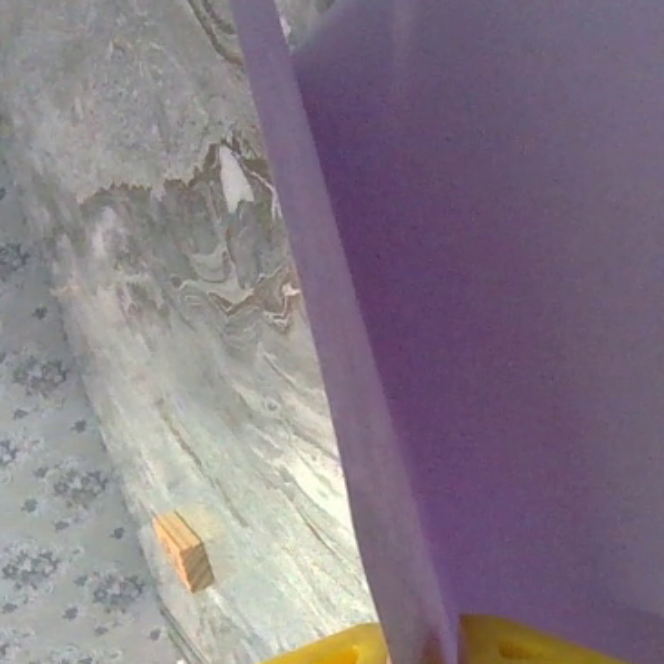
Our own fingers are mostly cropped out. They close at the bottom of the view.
Question: Tool tip moves 20 inches along its heading. Still short of the small tan block afterwards?
a. No
b. Yes
Answer: a

Question: Determine the lateral and vertical displacement of the end effector required to align it with the lilac sheet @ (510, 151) in the tool frame.
a. right 0.5 inches, then up 2.3 inches
b. right 0.5 inches, then down 2.3 inches
Answer: a

Question: What's the approach-axis offset to the lilac sheet from the fingertips?
a. 2.3 inches
b. 3.4 inches
c. 1.5 inches
Answer: c

